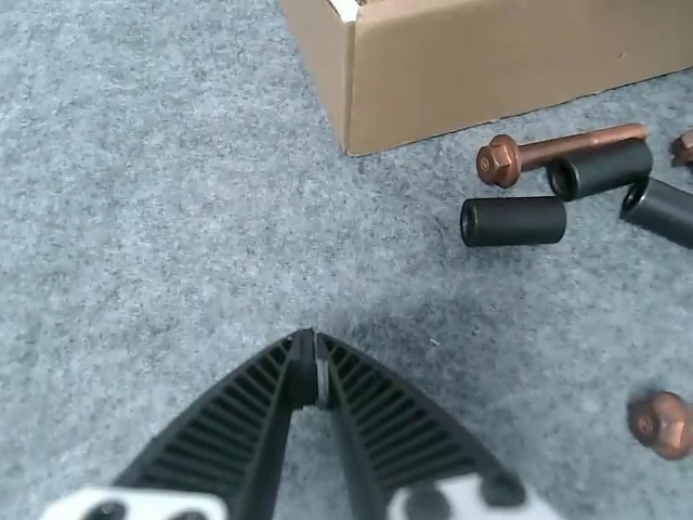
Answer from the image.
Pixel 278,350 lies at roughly 12.2 centimeters from the camera.
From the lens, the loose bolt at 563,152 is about 19.6 centimeters away.
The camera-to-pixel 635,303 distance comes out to 18.2 centimeters.
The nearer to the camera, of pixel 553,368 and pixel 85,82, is pixel 553,368.
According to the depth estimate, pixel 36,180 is 19.4 centimeters from the camera.
